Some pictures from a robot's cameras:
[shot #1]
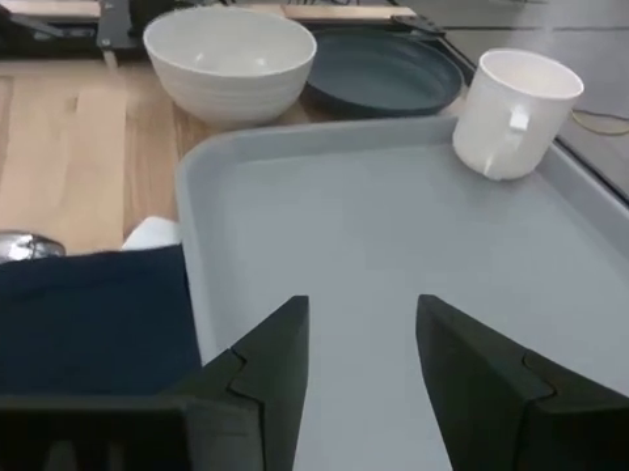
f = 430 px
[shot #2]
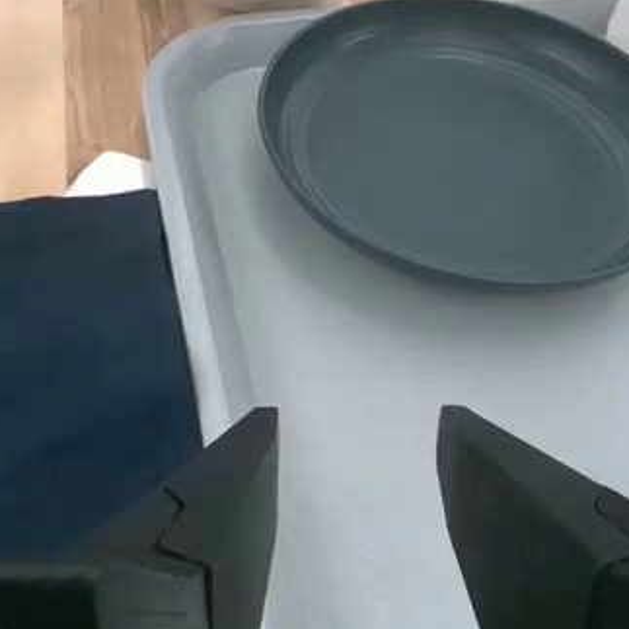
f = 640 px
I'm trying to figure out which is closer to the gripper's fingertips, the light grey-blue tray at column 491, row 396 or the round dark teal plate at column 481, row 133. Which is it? The light grey-blue tray
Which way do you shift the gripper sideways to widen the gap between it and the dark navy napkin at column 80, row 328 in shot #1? Right
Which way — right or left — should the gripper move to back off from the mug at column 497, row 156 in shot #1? Left
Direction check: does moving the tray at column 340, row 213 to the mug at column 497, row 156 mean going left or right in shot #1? Right
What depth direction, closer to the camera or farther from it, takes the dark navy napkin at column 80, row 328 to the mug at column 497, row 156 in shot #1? Farther
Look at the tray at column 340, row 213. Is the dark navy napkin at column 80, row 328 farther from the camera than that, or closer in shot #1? Closer
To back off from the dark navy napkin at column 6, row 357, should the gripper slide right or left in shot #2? Right
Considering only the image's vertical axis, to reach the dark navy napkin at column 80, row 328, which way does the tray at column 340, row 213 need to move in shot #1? Down
